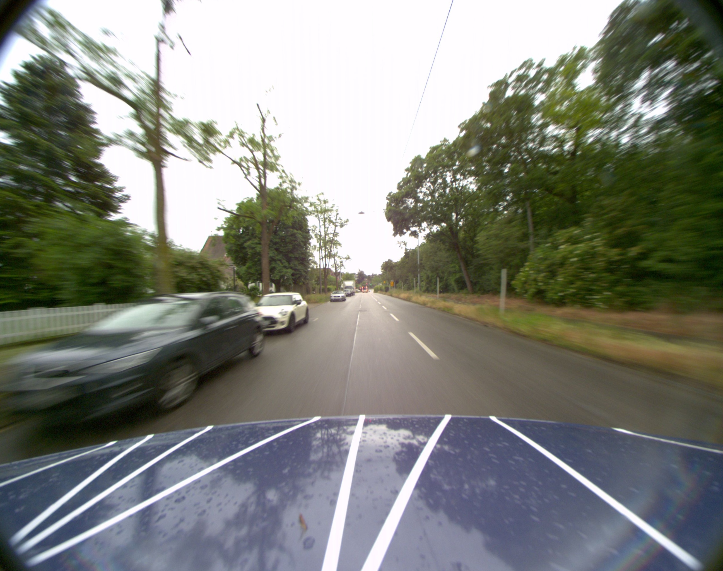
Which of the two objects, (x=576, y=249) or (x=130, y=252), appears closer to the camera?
(x=130, y=252)

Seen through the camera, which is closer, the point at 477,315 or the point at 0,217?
the point at 477,315

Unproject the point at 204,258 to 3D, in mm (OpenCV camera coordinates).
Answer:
(-9121, -1707, 14618)

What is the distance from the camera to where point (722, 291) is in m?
8.56

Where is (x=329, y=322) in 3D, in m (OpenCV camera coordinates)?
(-1.64, 1.64, 12.31)

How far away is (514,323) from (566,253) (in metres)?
7.22

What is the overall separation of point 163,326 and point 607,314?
16.0 m

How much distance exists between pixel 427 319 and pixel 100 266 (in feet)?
41.0

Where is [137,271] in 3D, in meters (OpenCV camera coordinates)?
(-9.06, -0.69, 10.23)

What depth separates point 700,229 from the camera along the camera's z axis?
346 inches

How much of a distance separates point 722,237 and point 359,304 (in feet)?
66.2

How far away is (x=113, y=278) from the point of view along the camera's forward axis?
9349 millimetres

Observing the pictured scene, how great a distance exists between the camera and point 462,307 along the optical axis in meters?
15.4

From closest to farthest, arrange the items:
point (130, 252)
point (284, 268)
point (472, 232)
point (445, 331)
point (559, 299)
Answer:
1. point (445, 331)
2. point (130, 252)
3. point (559, 299)
4. point (284, 268)
5. point (472, 232)

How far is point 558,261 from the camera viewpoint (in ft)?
44.7

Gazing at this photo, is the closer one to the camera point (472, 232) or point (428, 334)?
point (428, 334)

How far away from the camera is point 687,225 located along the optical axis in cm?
888

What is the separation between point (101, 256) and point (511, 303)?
71.9ft

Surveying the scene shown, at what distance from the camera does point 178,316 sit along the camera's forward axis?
16.4 ft

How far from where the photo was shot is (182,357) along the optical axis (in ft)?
11.5

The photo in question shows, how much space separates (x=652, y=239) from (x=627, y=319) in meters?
4.07

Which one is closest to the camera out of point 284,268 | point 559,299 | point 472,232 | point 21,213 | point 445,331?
point 445,331

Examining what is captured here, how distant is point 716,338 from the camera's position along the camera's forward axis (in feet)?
21.7
